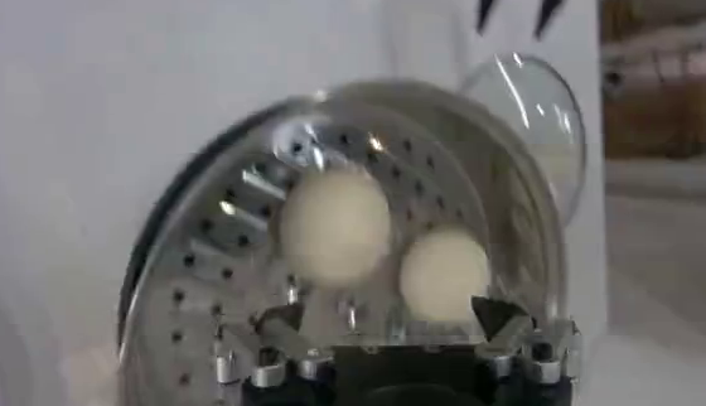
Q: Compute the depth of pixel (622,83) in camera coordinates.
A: 1825 mm
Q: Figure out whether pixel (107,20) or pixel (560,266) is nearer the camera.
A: pixel (560,266)
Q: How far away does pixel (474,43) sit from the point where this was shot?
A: 525 mm
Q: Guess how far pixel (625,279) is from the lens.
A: 878 mm
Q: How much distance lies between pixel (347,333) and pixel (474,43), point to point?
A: 408 mm
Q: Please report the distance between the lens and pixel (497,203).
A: 333 mm
